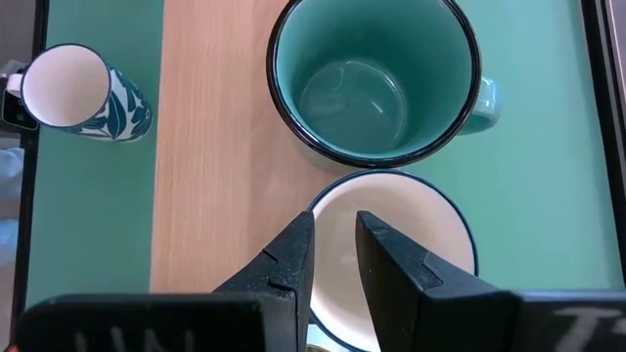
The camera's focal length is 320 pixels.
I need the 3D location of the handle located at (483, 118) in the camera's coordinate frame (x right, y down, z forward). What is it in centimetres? (10.4, -3.4, 18.9)
